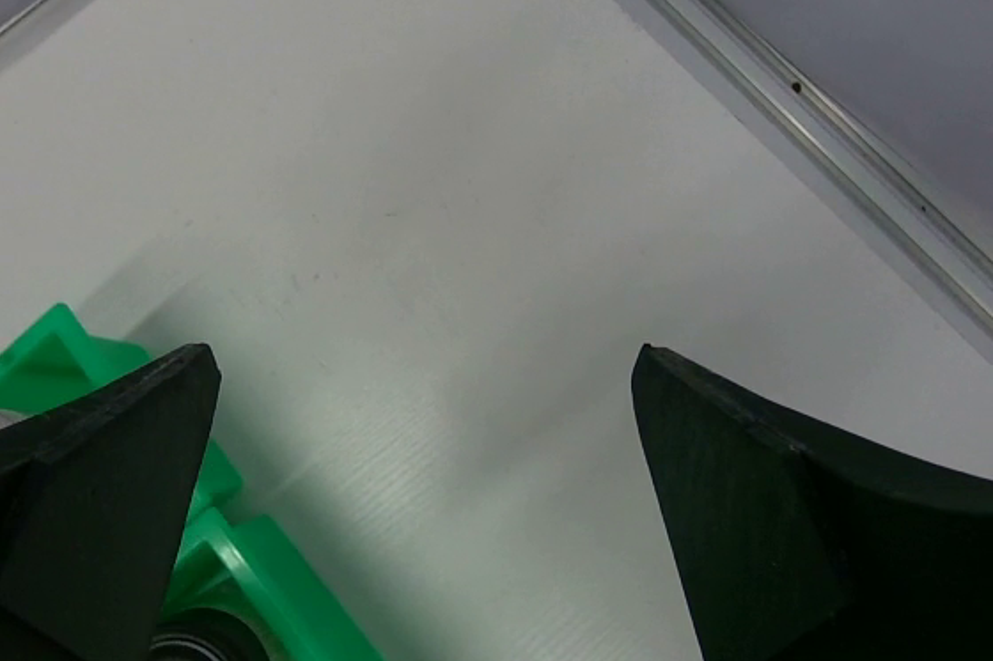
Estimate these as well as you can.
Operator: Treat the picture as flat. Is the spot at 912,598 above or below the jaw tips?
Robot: below
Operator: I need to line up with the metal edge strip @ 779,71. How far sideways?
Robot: right by 0.217 m
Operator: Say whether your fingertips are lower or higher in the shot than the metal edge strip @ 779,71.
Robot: lower
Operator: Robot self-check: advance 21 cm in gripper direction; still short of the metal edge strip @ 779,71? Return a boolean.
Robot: true
